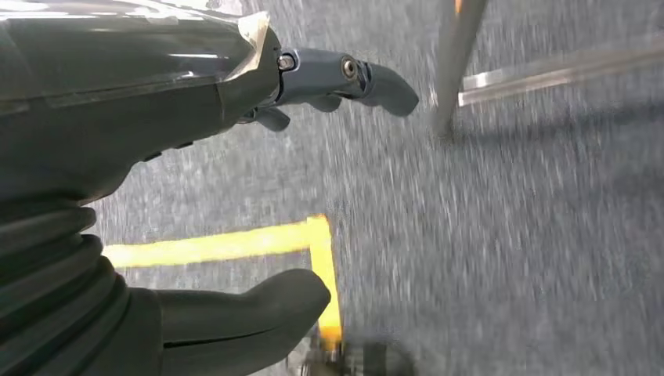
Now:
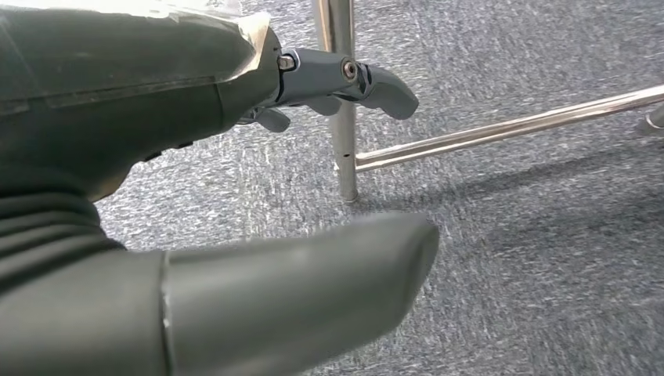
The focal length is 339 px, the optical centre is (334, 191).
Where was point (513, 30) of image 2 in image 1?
out of view
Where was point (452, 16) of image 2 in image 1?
out of view
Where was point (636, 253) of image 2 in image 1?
out of view
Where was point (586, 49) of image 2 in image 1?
out of view
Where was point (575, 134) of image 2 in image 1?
out of view
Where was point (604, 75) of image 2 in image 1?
out of view
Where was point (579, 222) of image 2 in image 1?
out of view
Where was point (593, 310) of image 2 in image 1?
out of view
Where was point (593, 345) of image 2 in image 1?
out of view
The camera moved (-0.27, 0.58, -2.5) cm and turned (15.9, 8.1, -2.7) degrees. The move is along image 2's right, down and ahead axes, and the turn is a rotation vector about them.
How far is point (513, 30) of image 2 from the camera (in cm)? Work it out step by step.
In image 1: out of view, so can't triangulate
Estimated depth ≈ 38.9 cm
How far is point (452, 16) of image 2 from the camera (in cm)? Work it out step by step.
In image 1: out of view, so can't triangulate
Estimated depth ≈ 40.4 cm
